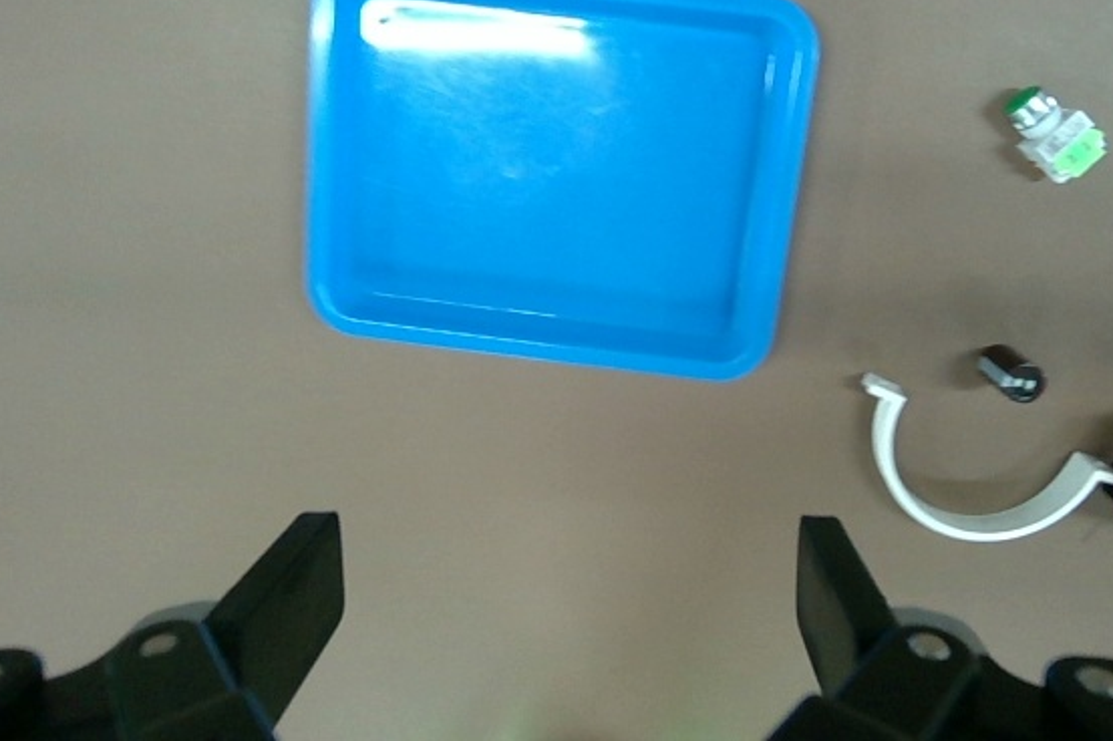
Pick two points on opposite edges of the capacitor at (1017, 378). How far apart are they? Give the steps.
Real span ≈ 4.9 cm
Edges: (981, 351), (1039, 394)
Span in the image = √((1039 − 981)² + (394 − 351)²) = 72 px
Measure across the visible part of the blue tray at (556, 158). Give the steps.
Real span ≈ 33.3 cm
Edges: (309, 137), (795, 192)
Span in the image = √((795 − 309)² + (192 − 137)²) = 489 px
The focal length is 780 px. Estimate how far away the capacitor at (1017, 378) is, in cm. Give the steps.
Depth = focal length × real span / span in the image = 780 × 4.9 / 72 = 53.1 cm
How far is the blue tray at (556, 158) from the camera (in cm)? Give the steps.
Depth = focal length × real span / span in the image = 780 × 33.3 / 489 = 53.1 cm
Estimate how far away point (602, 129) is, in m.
0.546
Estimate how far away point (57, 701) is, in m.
0.100
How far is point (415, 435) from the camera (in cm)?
60.8
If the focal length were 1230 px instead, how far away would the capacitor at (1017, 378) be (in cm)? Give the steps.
Depth = focal length × real span / span in the image = 1230 × 4.9 / 72 = 83.7 cm
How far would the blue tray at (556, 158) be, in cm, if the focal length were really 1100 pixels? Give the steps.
Depth = focal length × real span / span in the image = 1100 × 33.3 / 489 = 74.9 cm
